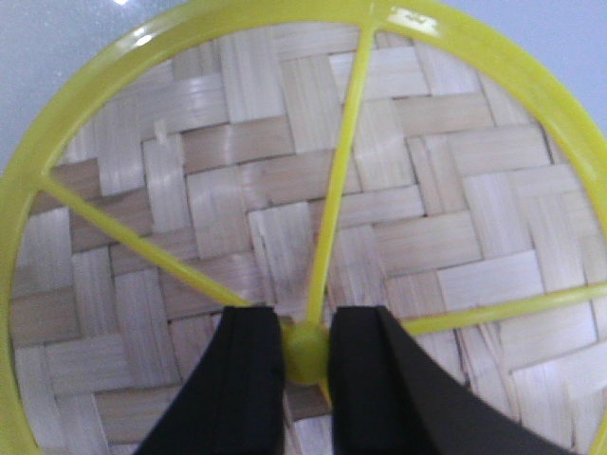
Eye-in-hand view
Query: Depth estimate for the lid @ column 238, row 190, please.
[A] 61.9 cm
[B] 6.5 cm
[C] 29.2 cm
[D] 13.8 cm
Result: D
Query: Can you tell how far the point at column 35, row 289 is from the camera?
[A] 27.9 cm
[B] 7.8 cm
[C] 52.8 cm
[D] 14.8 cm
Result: D
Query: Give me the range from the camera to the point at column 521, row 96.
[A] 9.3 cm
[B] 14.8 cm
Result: B
